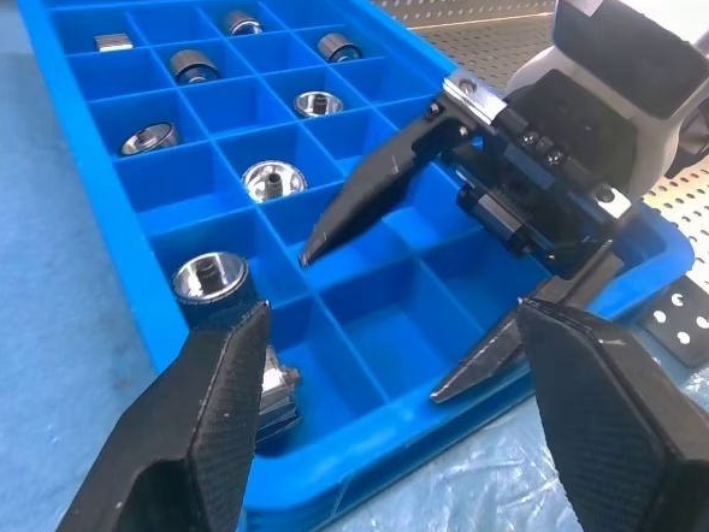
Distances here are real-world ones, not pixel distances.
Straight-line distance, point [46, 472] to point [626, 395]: 181 mm.
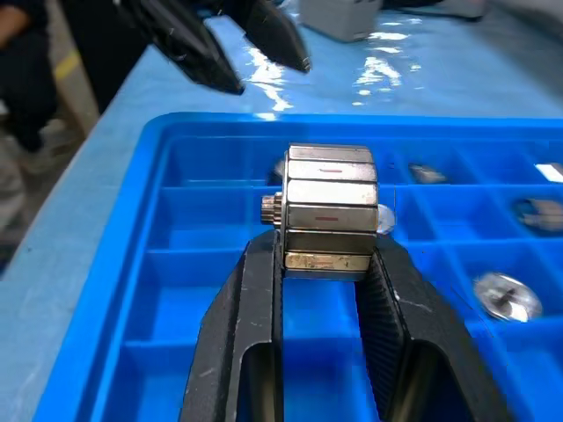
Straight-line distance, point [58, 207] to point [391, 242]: 221 mm.
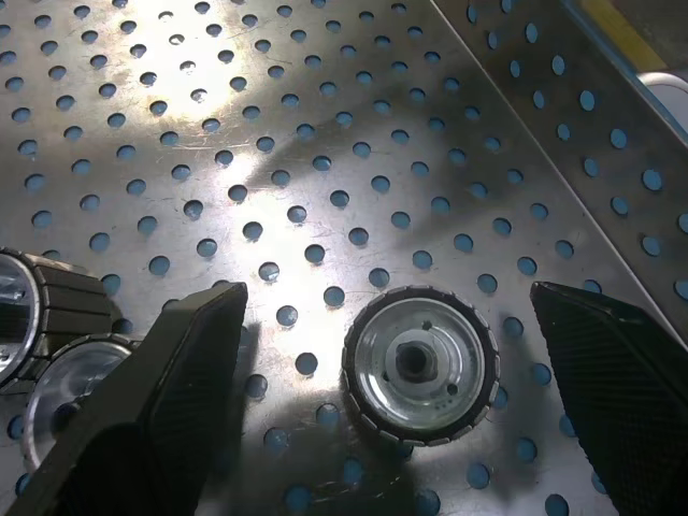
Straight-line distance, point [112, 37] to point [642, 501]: 205 mm.
